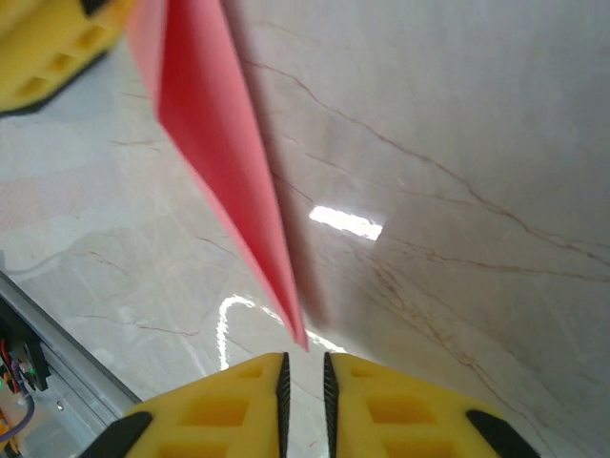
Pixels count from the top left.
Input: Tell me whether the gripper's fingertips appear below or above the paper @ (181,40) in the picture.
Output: below
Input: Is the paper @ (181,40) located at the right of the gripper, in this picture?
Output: no
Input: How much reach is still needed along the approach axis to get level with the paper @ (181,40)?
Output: 41 mm
